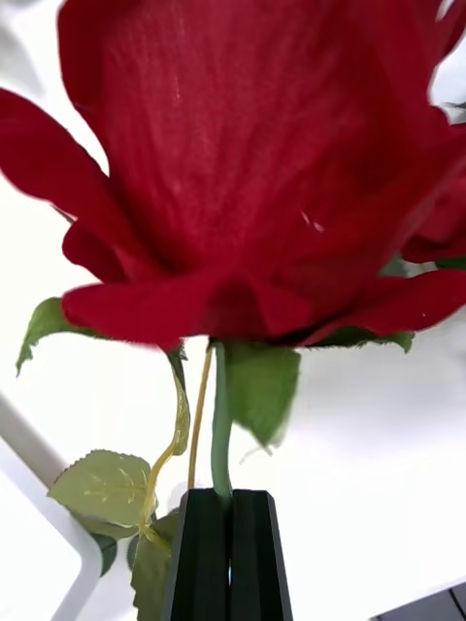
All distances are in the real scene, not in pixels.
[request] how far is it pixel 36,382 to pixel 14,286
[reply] The distance is about 3.2 inches.
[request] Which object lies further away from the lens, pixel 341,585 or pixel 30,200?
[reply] I think pixel 341,585.
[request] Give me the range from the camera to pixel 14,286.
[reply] It's 11.8 inches away.
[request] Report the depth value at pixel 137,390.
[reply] That's 12.2 inches.
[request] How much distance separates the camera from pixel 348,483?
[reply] About 12.3 inches.
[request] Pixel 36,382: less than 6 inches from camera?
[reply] no
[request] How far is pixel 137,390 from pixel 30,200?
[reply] Straight line: 6.6 inches.
